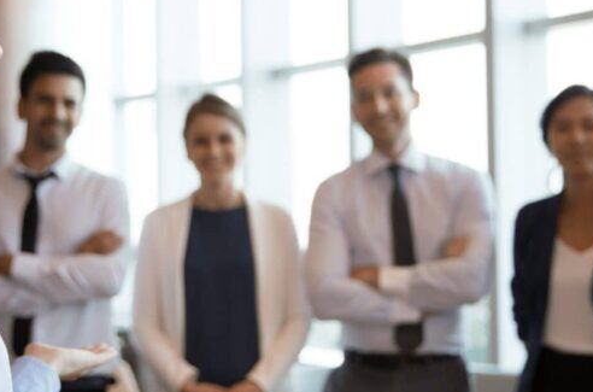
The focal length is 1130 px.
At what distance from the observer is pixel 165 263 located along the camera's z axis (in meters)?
3.72

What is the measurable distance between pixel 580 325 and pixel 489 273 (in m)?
0.37

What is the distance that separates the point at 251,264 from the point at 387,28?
3.74 m

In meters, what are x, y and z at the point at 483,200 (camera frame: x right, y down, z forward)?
(0.62, 0.02, 3.73)

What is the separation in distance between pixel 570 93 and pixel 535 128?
9.35ft

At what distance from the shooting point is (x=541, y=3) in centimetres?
626

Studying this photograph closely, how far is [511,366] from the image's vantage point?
20.6ft

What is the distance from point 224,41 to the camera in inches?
352

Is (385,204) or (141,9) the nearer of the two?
(385,204)

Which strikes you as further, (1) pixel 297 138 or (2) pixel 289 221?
(1) pixel 297 138

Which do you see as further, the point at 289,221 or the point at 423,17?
the point at 423,17

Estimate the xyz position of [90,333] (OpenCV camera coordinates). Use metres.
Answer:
(-0.68, 0.45, 3.72)

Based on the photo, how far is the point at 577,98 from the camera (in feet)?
11.5

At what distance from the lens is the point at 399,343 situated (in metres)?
3.55

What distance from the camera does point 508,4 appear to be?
6205 millimetres

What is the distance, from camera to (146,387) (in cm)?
406

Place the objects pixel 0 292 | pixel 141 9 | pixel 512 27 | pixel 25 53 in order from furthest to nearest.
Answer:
pixel 141 9 > pixel 25 53 > pixel 512 27 > pixel 0 292

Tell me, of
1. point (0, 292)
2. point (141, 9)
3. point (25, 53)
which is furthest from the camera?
point (141, 9)

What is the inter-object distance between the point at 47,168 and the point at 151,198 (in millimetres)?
5992

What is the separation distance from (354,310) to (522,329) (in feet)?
1.76

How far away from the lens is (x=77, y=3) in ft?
25.5

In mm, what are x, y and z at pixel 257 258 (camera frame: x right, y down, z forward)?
(-128, 205, 3693)

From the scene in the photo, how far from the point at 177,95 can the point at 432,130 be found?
298cm
